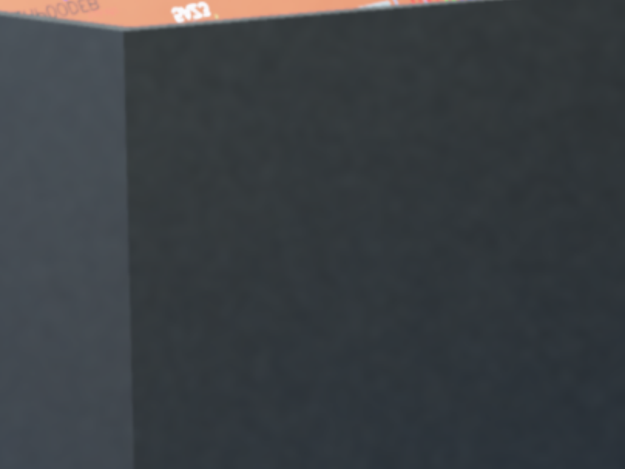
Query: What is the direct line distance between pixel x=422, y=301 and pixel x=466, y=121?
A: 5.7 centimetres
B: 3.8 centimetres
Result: B
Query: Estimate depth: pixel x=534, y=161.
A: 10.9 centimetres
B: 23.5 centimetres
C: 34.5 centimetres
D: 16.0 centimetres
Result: C
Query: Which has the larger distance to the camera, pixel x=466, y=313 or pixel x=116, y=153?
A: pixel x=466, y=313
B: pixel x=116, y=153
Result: A
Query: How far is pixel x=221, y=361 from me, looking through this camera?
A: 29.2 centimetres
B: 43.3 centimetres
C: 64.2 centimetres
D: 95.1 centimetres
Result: A
